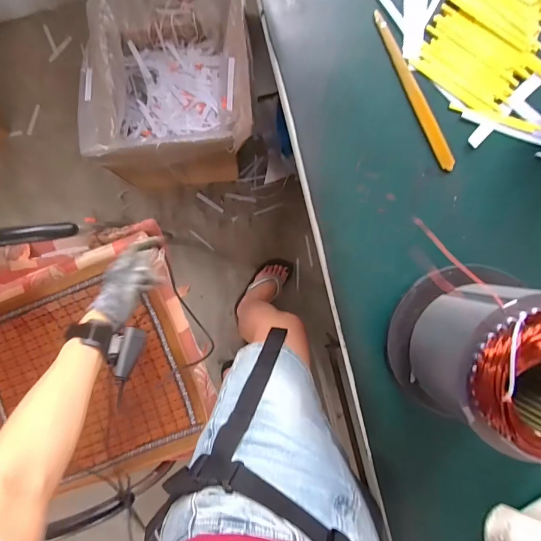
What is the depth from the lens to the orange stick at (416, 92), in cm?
44.0
